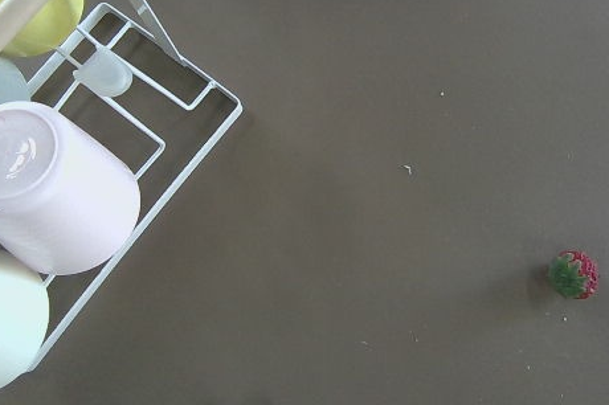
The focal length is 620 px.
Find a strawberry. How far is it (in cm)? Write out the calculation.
Location: (572, 271)
Edges: (547, 274), (597, 274)
Size in the image = 597 - 547 = 50 px
Actual size ≈ 3.2 cm
Distance from the camera = focal length * actual size / size in the image = 620 * 3.2 / 50 = 39.7 cm
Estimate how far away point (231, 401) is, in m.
0.40
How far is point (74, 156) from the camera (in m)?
0.28
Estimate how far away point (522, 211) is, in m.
0.44
